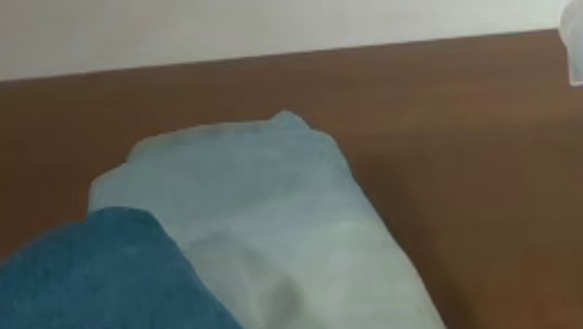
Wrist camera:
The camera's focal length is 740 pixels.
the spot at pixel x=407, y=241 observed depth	39.2 cm
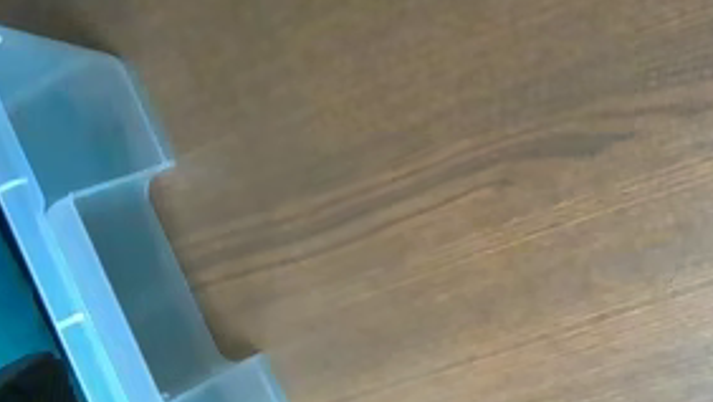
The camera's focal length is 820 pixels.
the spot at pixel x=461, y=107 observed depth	38.4 cm
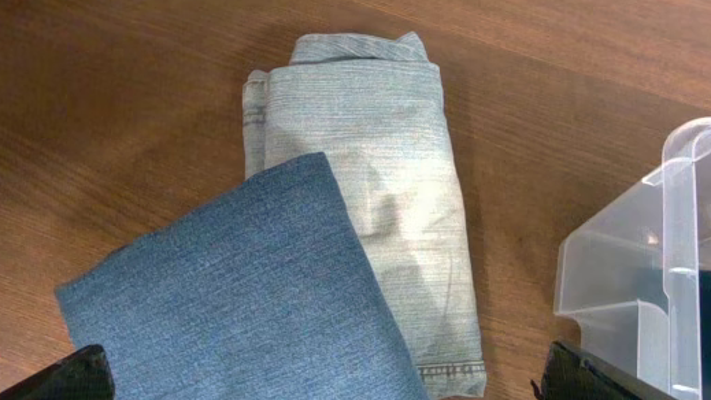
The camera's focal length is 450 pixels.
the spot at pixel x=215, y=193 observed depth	33.6 cm
